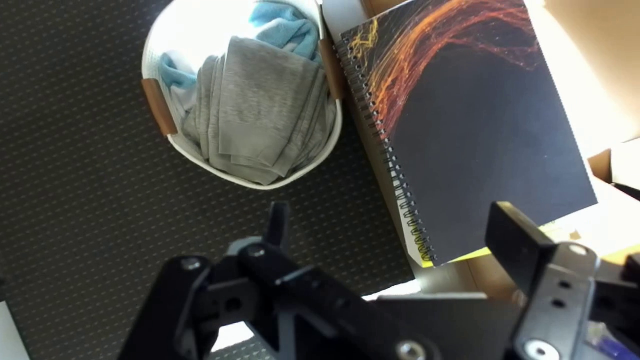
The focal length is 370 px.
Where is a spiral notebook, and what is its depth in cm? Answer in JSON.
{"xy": [452, 85], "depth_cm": 31.2}
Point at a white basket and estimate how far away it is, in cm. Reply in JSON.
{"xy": [178, 24], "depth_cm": 72.9}
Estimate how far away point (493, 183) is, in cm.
31.6
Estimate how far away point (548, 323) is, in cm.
7.8
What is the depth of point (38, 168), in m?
1.08
